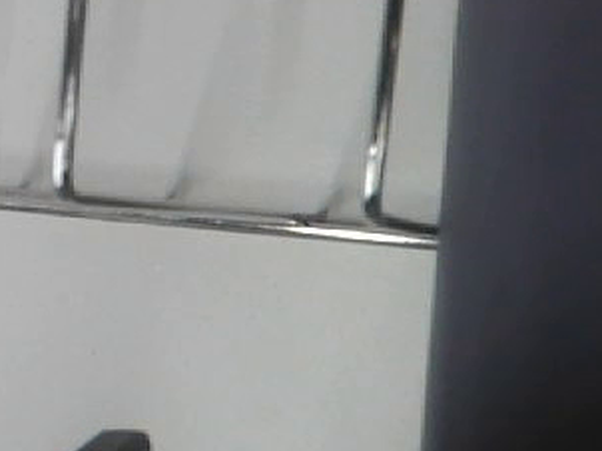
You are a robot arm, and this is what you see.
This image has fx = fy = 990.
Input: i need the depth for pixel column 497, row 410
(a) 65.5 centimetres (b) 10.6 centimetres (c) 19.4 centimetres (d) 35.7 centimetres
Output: b
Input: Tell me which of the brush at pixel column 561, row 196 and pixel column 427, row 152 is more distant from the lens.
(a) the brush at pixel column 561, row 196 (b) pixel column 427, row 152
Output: b
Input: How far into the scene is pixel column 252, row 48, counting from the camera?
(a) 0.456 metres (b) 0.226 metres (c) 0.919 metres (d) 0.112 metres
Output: b
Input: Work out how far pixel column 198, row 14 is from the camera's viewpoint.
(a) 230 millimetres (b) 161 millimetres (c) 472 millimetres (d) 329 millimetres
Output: a
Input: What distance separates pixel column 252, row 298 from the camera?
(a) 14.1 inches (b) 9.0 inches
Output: b
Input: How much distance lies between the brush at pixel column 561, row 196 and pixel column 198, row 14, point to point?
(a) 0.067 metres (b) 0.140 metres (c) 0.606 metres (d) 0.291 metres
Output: b
